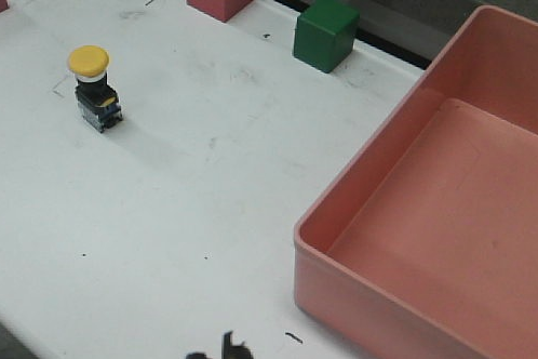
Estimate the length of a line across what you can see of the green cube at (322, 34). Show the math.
True span ~ 6.3 cm
Opposite edges: (296, 29), (353, 41)
Apparent span = sqrt((353 - 296)**2 + (41 - 29)**2) = 58 px
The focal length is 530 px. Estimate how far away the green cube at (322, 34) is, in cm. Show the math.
Distance from the camera = focal length * true span / apparent span = 530 * 6.3 / 58 = 57.6 cm
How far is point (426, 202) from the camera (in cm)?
48.1
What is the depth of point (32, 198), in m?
0.49
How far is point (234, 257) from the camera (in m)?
0.46
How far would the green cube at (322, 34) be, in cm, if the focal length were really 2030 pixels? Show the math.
Distance from the camera = focal length * true span / apparent span = 2030 * 6.3 / 58 = 220.5 cm
